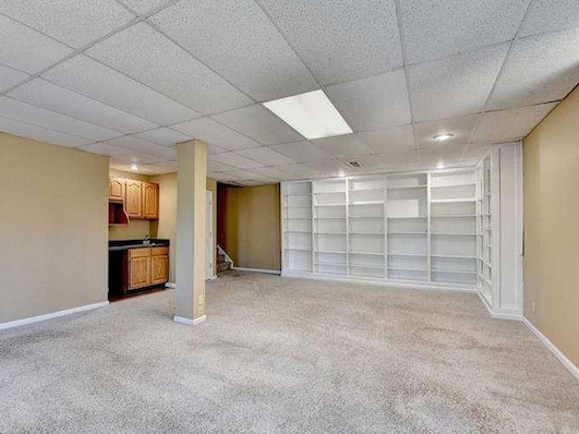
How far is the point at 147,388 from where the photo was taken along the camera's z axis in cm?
223

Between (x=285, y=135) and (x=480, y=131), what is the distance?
2.40 meters

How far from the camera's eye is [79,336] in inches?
130

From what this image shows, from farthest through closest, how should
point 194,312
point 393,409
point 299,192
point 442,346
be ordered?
point 299,192, point 194,312, point 442,346, point 393,409

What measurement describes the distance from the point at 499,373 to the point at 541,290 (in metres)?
1.40

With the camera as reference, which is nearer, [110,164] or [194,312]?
[194,312]

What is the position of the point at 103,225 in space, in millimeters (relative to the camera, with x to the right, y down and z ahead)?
(-3088, 139, 4728)

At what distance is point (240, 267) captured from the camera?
28.0ft

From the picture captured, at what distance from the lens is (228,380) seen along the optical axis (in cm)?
238

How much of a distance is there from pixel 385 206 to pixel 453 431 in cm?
504

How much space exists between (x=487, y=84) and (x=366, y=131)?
1370mm

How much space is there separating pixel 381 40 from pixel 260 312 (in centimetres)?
368

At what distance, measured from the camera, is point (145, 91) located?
8.32ft

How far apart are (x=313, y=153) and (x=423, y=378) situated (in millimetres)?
3356

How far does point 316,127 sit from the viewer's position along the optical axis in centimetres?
363

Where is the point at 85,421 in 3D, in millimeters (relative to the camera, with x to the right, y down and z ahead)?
(-1334, 1337, 1837)

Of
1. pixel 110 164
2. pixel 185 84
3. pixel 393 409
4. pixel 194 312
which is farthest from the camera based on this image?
pixel 110 164

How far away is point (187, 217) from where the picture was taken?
386cm

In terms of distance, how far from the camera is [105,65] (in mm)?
2148

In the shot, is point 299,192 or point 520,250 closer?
point 520,250

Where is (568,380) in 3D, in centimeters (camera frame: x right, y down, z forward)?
(230, 135, 242)

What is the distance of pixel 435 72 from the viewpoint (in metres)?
2.27
